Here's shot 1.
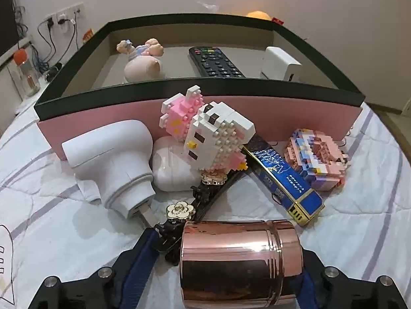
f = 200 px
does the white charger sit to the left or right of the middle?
right

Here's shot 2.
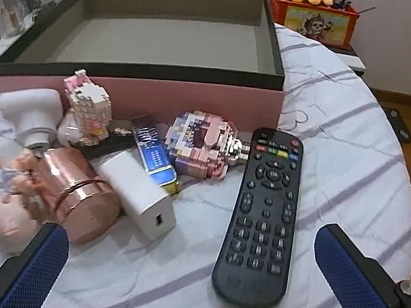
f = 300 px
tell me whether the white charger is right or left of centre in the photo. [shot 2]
left

